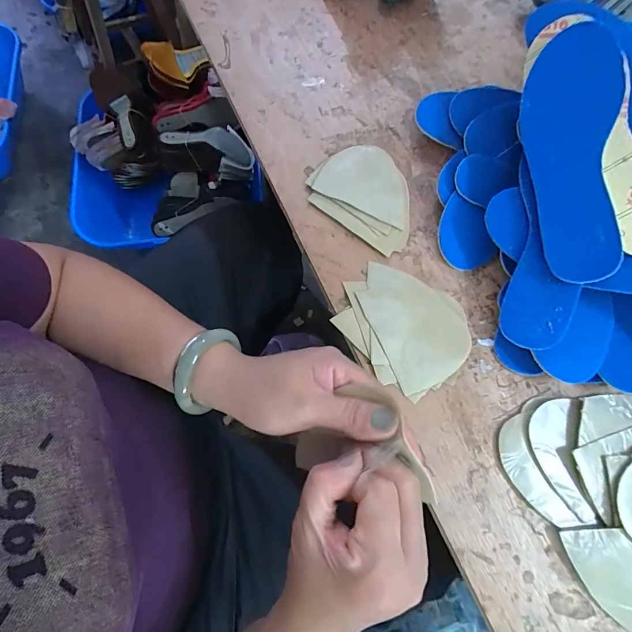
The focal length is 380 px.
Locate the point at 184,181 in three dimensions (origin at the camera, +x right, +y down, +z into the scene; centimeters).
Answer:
(-38.6, -39.4, 105.3)

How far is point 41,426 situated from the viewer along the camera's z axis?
188 millimetres

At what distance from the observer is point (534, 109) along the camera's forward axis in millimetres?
345

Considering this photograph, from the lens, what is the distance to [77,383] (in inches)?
8.36

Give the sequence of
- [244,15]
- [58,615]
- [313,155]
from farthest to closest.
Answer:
[244,15] > [313,155] > [58,615]

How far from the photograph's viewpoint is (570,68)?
33.1 centimetres

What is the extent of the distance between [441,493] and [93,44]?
158.2 cm

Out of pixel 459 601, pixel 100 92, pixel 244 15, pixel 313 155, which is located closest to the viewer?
pixel 313 155

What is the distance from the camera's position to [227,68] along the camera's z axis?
1.475 feet

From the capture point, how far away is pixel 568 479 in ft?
1.09

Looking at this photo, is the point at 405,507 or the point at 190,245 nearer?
the point at 405,507

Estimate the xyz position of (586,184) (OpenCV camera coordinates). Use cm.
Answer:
(23.4, -11.6, 33.5)

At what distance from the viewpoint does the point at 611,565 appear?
316 mm

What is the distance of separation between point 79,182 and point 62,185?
229mm

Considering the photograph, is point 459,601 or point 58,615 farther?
point 459,601

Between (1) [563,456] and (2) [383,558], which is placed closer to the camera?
(2) [383,558]

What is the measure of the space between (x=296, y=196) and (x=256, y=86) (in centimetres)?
16.8

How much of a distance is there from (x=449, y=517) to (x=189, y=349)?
249 millimetres

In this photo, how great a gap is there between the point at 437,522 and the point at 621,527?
0.14m

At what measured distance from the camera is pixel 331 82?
45.6 centimetres

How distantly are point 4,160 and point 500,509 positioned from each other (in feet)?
5.24

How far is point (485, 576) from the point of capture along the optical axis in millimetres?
312

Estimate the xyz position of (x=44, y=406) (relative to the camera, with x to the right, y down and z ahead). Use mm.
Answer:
(-143, 47, 191)
